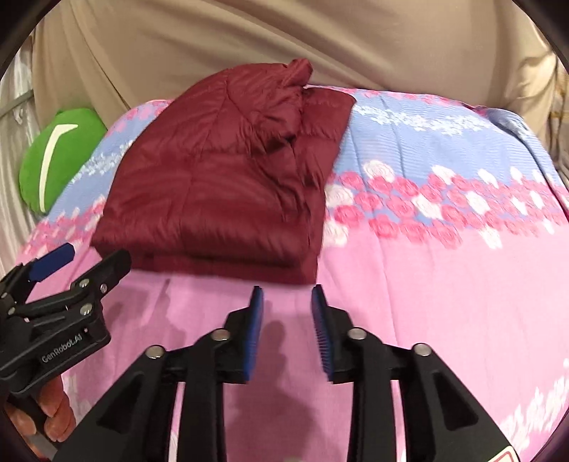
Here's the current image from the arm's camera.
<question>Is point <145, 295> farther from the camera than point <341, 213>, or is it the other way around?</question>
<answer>point <341, 213></answer>
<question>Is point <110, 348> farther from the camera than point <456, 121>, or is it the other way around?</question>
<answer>point <456, 121></answer>
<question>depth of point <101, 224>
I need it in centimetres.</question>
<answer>15.2</answer>
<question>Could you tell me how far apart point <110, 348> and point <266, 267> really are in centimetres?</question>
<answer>15.3</answer>
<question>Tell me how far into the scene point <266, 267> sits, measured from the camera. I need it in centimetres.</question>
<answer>15.2</answer>
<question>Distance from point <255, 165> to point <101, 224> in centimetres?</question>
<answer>15.2</answer>
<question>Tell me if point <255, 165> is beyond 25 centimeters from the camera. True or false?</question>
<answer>False</answer>
